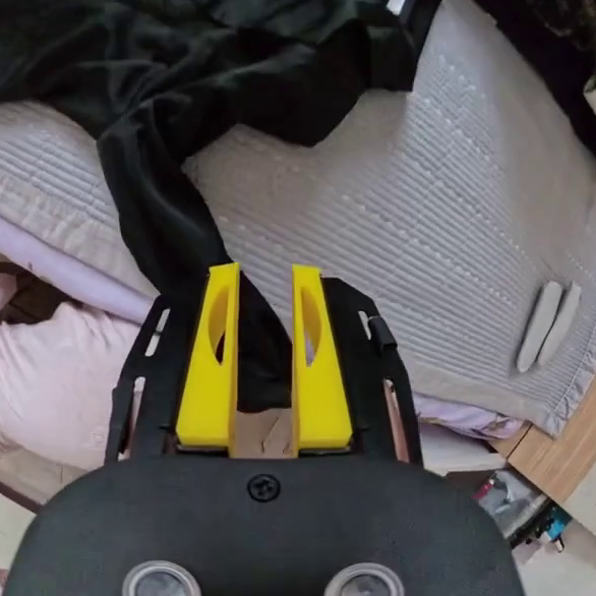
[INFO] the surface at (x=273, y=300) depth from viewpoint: 0.269 metres
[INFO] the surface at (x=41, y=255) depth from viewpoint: 0.202 metres
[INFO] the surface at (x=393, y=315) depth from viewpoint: 0.312 metres
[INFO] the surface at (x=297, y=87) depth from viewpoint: 0.181 metres
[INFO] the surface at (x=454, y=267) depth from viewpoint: 0.309 metres
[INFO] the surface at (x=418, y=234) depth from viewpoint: 0.287 metres
